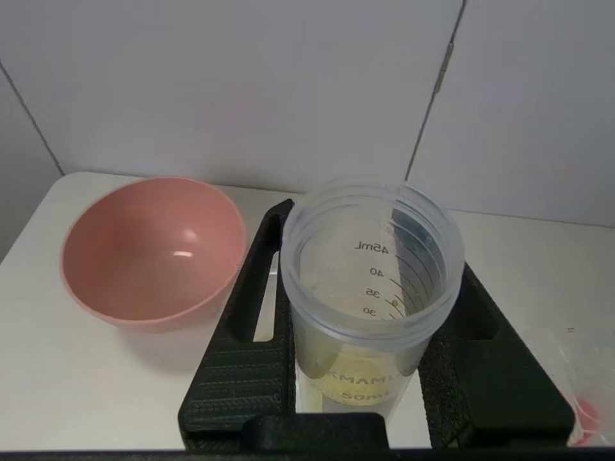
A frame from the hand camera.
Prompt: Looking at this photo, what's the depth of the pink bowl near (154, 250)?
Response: roughly 0.412 m

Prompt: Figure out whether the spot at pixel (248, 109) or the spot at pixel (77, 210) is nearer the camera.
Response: the spot at pixel (248, 109)

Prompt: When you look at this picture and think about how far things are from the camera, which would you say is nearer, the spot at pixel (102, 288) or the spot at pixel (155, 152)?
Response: the spot at pixel (102, 288)

